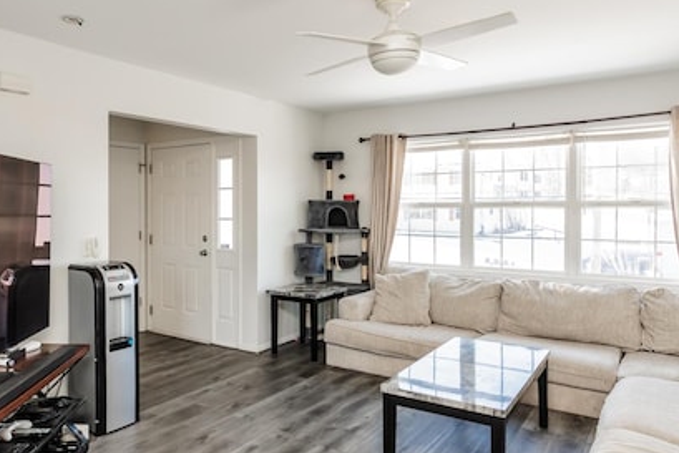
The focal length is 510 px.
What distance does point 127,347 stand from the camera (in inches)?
122

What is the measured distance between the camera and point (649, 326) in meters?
3.91

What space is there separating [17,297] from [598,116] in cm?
445

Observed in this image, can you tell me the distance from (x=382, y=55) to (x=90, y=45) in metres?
1.94

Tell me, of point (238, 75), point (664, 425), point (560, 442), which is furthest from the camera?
point (238, 75)

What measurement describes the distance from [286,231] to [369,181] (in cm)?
104

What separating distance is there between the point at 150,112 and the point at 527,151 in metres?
3.28

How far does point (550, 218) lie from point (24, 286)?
4.14m

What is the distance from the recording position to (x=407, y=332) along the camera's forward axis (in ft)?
13.9

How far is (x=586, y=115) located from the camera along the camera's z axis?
4514 mm

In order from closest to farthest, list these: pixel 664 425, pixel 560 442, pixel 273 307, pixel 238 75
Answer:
pixel 664 425
pixel 560 442
pixel 238 75
pixel 273 307

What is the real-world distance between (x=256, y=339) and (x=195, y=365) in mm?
674

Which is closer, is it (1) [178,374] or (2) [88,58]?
(2) [88,58]

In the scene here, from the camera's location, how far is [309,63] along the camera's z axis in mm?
3670

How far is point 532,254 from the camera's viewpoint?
4.82 metres

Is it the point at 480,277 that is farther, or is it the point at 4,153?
the point at 480,277

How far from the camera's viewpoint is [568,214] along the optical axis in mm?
4654

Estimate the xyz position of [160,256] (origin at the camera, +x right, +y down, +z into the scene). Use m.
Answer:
(-1.96, 0.33, 5.40)

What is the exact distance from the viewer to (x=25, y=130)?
291 cm

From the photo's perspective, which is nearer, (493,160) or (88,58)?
(88,58)

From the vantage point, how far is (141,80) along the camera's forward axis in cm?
363

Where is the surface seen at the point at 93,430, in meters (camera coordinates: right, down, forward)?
(-1.49, 1.23, 2.98)

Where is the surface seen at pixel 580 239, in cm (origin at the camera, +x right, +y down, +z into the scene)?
(202, 11, 463)
